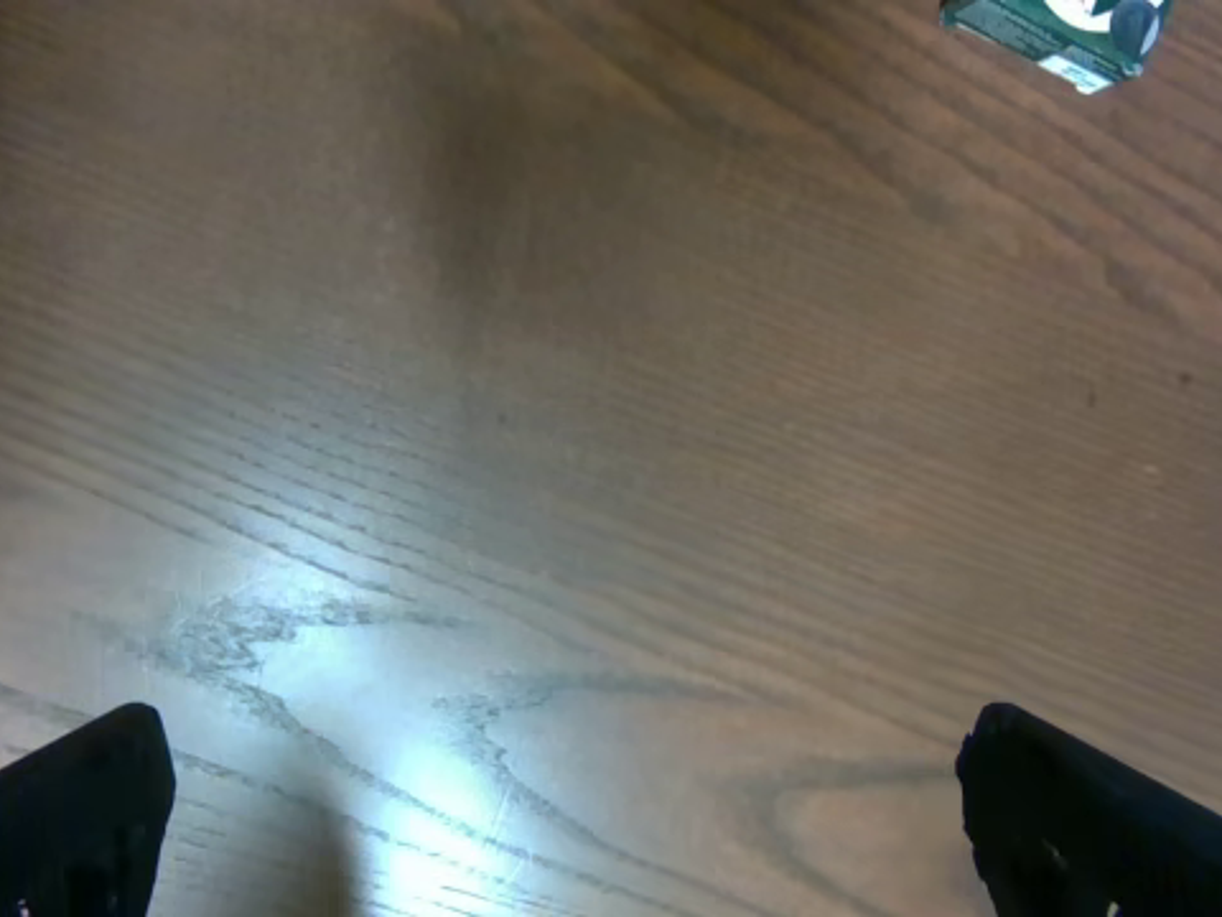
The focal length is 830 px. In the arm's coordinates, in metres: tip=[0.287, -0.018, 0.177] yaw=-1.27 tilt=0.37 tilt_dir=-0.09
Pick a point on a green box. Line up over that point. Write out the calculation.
Green box: pixel (1088, 39)
Spot straight below the gripper: (474, 493)
Gap right in the image ≈ 0.191 m
Gap up in the image ≈ 0.148 m
Image right, in the arm's axes = (cos(yaw), sin(yaw)) = (cos(-1.27), sin(-1.27)) = (0.296, -0.955)
Image up, in the arm's axes = (-sin(yaw), cos(yaw)) = (0.955, 0.296)
Move = gap right * image right + gap up * image up = 0.191 * (0.296, -0.955) + 0.148 * (0.955, 0.296) = (0.198, -0.139) m
Goal = tip + move = (0.287, -0.018) + (0.198, -0.139) = (0.485, -0.157) m
Length of the move = sqrt(0.198^2 + (-0.139)^2) = 0.242 m
Lined up to begin with (within 0.02 m)? 0.242 >= 0.02, so no
